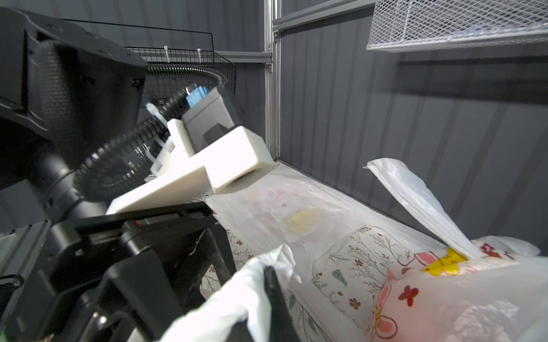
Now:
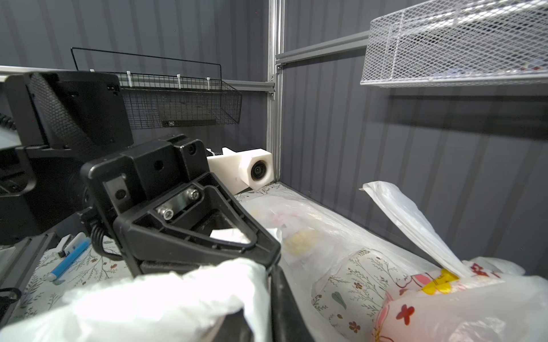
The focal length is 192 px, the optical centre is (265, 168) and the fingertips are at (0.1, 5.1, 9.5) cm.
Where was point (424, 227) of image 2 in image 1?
[433, 206]
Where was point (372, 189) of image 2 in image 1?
[377, 167]
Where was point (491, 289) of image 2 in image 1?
[504, 272]
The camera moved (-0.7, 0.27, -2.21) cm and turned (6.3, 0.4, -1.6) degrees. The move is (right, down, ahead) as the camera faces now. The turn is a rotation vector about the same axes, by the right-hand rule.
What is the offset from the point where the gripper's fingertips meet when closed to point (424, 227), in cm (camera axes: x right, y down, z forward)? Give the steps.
Same point in image 1: (433, 206)
Lens distortion: small
Without the rotation = (433, 206) rotated by (-6.3, -0.4, 1.6) degrees = (434, 233)
Shift in x = 434 - 424 = 10 px
Pixels from centre = 434 - 265 = 169 px
Depth = (focal length * move right - pixels from centre * move ahead) / shift = (192 * (-0.7) - 169 * (-2.21)) / 10 = (-134.4 - (-373.49)) / 10 = 239.09 / 10 = 23.9 cm
Right of the camera: about 19.9 cm
Down from the camera: about 6.9 cm
Offset = (right, down, depth) - fingertips = (19.9, 6.9, 23.9) - (0.1, 5.1, 9.5) = (19.8, 1.8, 14.4) cm
Between the fingers? no
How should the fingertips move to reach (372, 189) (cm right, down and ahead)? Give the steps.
Same point in image 1: (377, 167)
Lens distortion: small
Without the rotation = (377, 167) rotated by (-6.3, -0.4, 1.6) degrees = (376, 191)
Shift in x = 376 - 372 = 4 px, too small to triangulate
Estimated depth: about 28.0 cm
Right of the camera: about 15.6 cm
Down from the camera: about 2.9 cm
Offset = (right, down, depth) - fingertips = (15.6, 2.9, 28.0) - (0.1, 5.1, 9.5) = (15.5, -2.2, 18.5) cm
Between the fingers? no
